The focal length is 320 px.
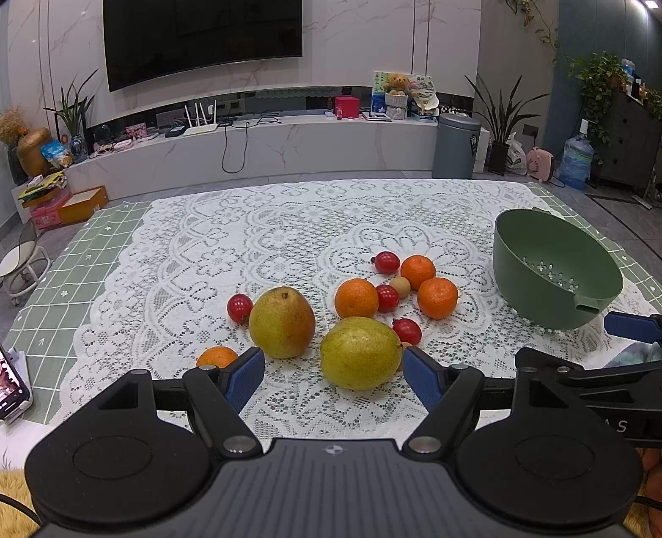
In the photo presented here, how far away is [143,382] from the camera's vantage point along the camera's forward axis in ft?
0.26

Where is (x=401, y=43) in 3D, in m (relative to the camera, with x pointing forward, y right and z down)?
(1.592, 0.442, -1.433)

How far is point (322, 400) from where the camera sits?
0.27 metres

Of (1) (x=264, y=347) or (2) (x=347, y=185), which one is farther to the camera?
(2) (x=347, y=185)

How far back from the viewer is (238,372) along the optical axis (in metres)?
0.11

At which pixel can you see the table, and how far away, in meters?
(99, 266), 0.429 meters

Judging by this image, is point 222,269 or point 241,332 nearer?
point 241,332

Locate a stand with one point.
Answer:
[22,366]

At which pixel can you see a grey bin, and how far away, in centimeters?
(457, 145), 157.3 centimeters

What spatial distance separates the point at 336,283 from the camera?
0.40 metres

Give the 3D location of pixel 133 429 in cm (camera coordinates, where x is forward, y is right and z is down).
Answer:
(5.6, -4.7, 3.7)

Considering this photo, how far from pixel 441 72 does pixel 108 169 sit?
2243mm

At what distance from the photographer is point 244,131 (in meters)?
1.60

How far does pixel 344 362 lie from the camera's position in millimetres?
248

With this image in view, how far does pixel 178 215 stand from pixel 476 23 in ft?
7.38

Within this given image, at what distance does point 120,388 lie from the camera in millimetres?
75

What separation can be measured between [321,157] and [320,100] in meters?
0.44

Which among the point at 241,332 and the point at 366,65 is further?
the point at 366,65

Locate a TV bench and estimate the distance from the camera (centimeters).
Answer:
[264, 143], 165.8 centimeters

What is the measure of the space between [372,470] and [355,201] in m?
0.56

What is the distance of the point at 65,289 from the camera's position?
38.1 centimetres
